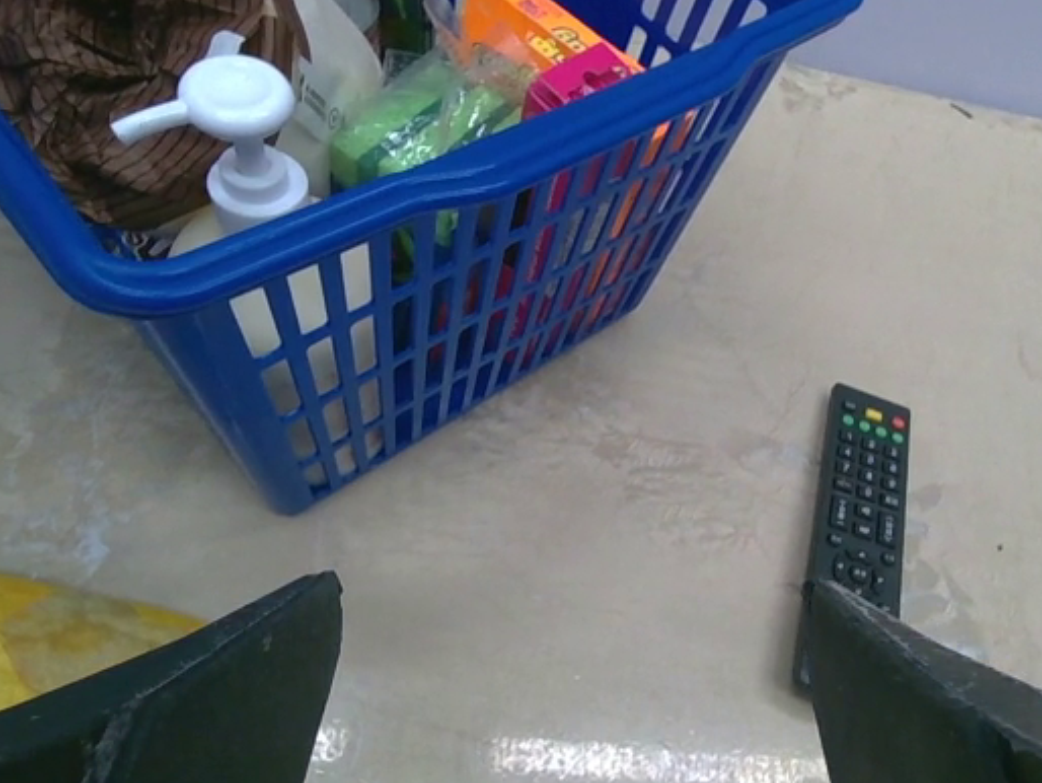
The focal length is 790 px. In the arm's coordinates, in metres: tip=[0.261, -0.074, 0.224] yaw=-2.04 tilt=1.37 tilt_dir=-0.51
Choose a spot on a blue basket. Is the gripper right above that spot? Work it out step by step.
Blue basket: pixel (459, 201)
Going straight down, the gripper lands at: (492, 781)
Error right in the picture: about -0.030 m
Error up in the picture: about 0.109 m
Picture right, in the arm's axes = (cos(yaw), sin(yaw)) = (cos(-2.04), sin(-2.04)) = (-0.452, -0.892)
Picture up, in the arm's axes = (-sin(yaw), cos(yaw)) = (0.892, -0.452)
Move = error right * picture right + error up * picture up = -0.030 * (-0.452, -0.892) + 0.109 * (0.892, -0.452) = (0.111, -0.023) m
Target = tip + move = (0.261, -0.074) + (0.111, -0.023) = (0.372, -0.097) m
Distance to move = sqrt(0.111^2 + (-0.023)^2) = 0.113 m
Lined up (within 0.02 m)? 0.113 >= 0.02, so no
